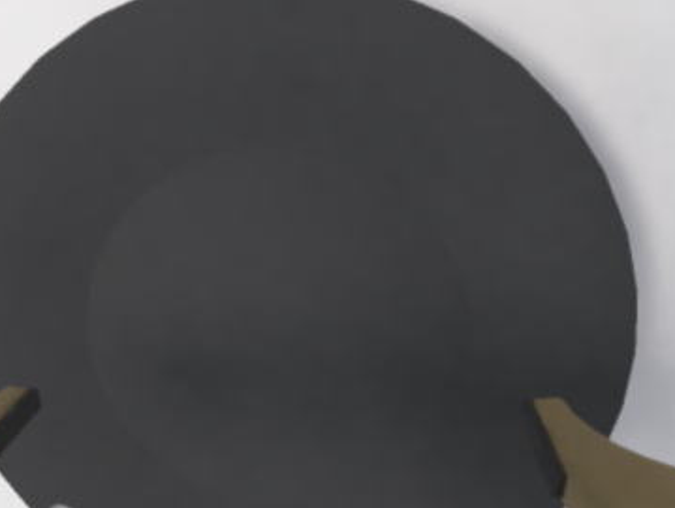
> in the picture how much farther away the spot at 356,411 is than the spot at 345,23
1.6 inches
> how far is the spot at 360,243 from the spot at 345,23 in real life
2.1 inches
> Let me know whether the plate near 286,271 is farther from the camera than 7.7 inches. Write 1 for yes and 0 for no.
0
> I'd like the distance from the camera to the spot at 198,106.
5.5 inches
> From the spot at 38,47, how far is the plate near 286,271?
3.5 inches
> What's the camera's distance to the spot at 183,286?
6.2 inches
